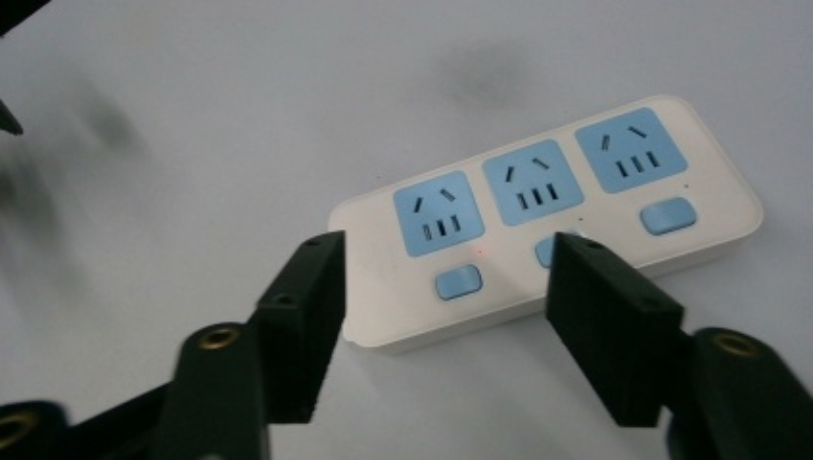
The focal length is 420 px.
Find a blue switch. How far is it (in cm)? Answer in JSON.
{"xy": [459, 282], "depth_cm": 16.7}
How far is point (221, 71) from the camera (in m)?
0.303
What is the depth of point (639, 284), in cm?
7.7
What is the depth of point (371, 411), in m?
0.184
